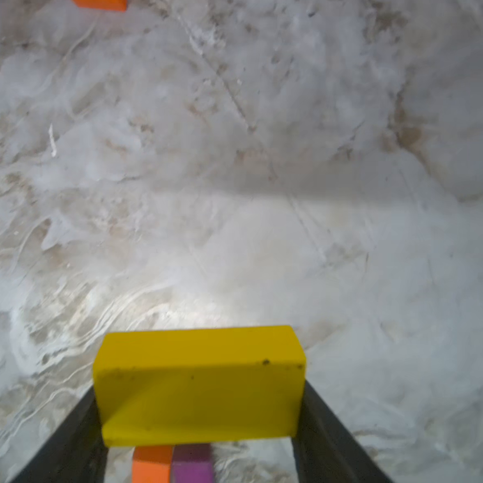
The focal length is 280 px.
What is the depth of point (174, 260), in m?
0.186
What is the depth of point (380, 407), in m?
0.203
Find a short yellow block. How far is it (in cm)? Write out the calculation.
Location: (197, 386)
Edges: (94, 390), (304, 382)
Apparent size = sqrt((304 - 94)**2 + (390 - 382)**2) = 210 px
Real size ~ 6.0 cm
Depth = focal length * real size / apparent size = 280 * 6.0 / 210 = 8.0 cm
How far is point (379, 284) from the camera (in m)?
0.183
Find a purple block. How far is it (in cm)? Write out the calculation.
Location: (192, 458)
Edges: (171, 463), (212, 463)
Apparent size = 212 - 171 = 41 px
Real size ~ 3.0 cm
Depth = focal length * real size / apparent size = 280 * 3.0 / 41 = 20.5 cm
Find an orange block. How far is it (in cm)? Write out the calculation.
Location: (156, 466)
Edges: (132, 464), (171, 464)
Apparent size = 171 - 132 = 39 px
Real size ~ 3.0 cm
Depth = focal length * real size / apparent size = 280 * 3.0 / 39 = 21.5 cm
